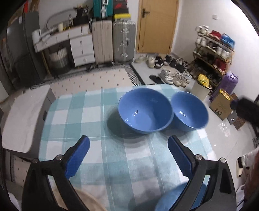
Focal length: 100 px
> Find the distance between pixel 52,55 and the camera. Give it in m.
1.022 m
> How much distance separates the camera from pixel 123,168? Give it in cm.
25.1 cm
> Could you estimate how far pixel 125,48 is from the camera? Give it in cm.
135.8 cm
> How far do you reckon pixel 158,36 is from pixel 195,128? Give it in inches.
88.6 in
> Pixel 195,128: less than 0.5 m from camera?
Yep
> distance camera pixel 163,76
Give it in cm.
129.8 cm
